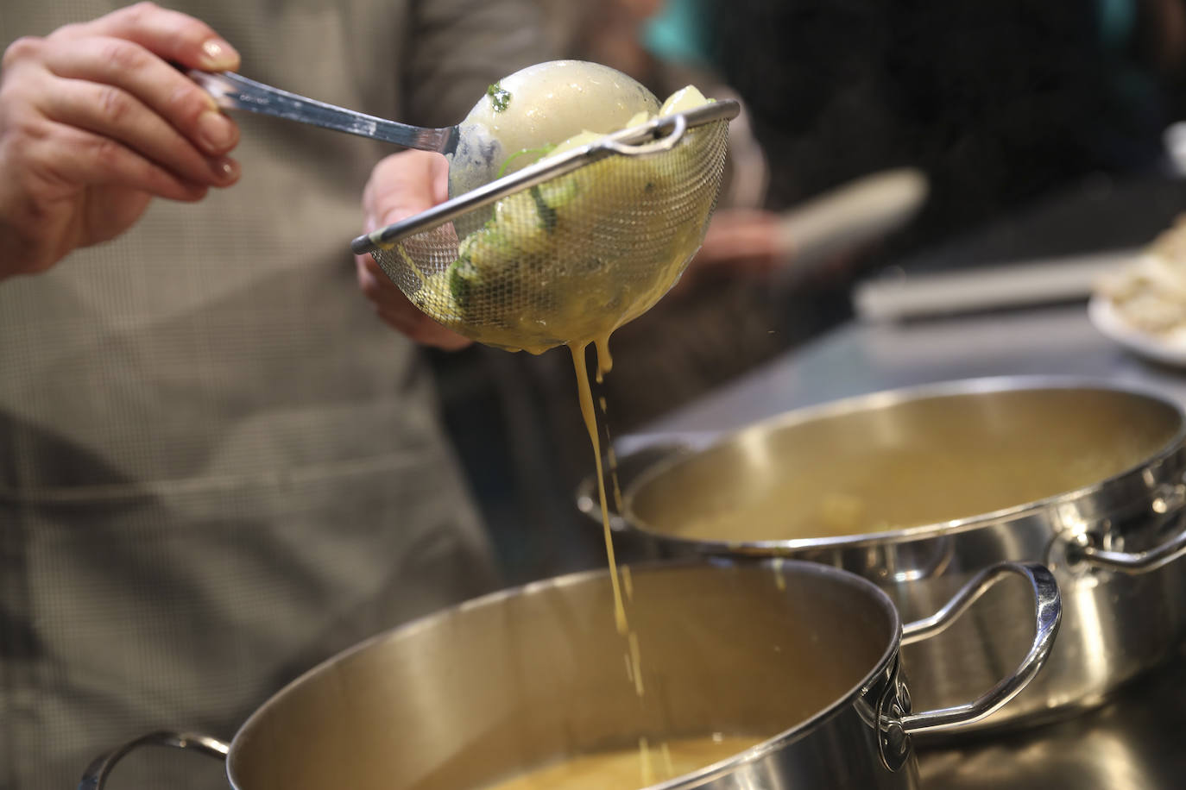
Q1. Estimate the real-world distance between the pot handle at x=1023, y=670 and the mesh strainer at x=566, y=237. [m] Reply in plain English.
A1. A string stretched from the pot handle at x=1023, y=670 to the mesh strainer at x=566, y=237 would measure 0.267 meters.

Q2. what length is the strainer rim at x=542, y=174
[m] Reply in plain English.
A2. The longest visible dimension of the strainer rim at x=542, y=174 is 0.174 meters.

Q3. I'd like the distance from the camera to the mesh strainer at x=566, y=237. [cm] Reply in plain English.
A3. The depth of the mesh strainer at x=566, y=237 is 74.6 centimeters.

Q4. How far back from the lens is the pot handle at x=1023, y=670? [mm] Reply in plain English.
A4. The distance from the camera to the pot handle at x=1023, y=670 is 697 millimeters.

